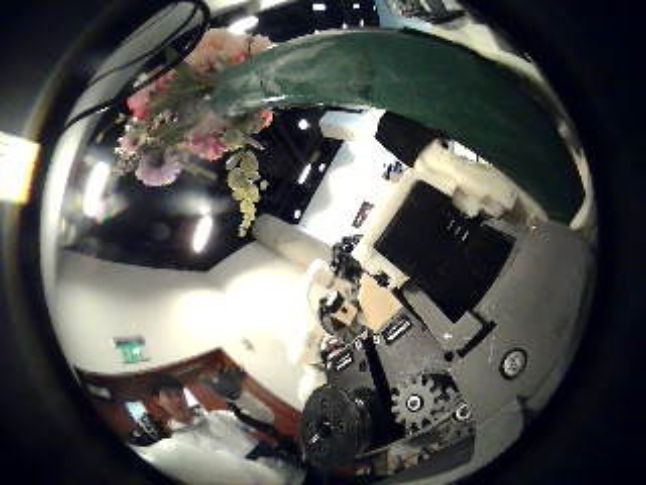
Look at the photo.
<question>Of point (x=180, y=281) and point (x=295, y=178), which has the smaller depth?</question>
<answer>Point (x=180, y=281)</answer>
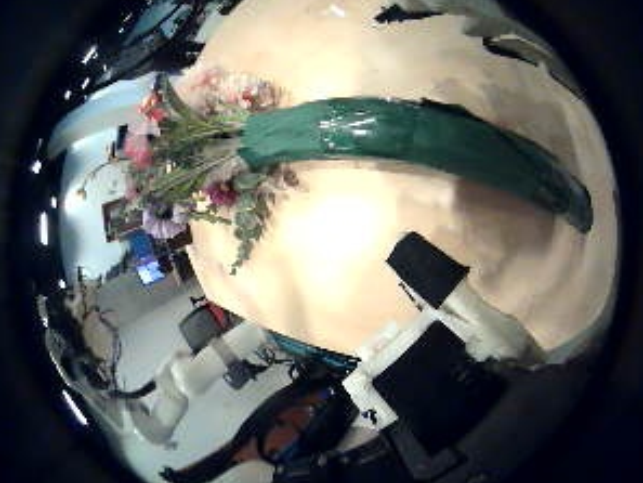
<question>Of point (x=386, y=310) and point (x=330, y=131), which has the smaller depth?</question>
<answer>Point (x=330, y=131)</answer>
